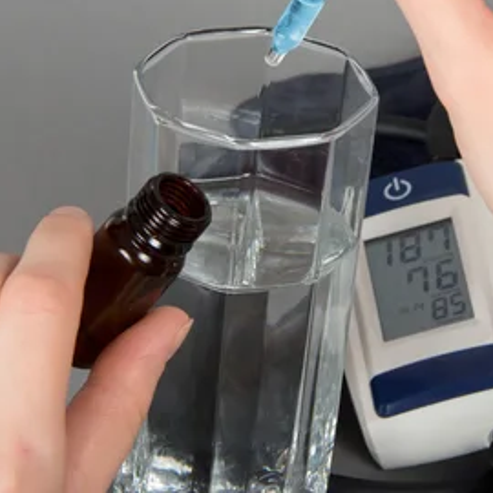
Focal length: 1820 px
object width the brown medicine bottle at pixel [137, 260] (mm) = 26
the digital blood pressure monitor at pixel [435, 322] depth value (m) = 0.685
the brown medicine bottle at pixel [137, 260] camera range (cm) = 51.9
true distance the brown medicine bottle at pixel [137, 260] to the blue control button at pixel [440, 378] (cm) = 18.7
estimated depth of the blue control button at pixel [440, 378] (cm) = 67.0
